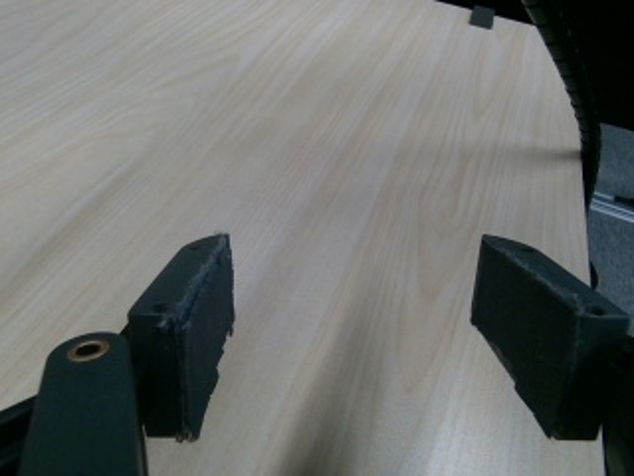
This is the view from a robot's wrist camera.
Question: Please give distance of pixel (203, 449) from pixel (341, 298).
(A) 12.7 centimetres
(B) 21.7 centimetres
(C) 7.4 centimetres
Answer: C

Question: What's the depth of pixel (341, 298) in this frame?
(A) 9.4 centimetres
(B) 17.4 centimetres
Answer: B

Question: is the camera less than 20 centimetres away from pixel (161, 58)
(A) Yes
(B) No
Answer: B

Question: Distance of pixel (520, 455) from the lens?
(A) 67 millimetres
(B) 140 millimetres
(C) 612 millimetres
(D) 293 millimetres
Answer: B

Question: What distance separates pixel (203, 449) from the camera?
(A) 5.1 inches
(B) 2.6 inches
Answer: A

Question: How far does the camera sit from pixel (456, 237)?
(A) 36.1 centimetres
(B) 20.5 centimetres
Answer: B

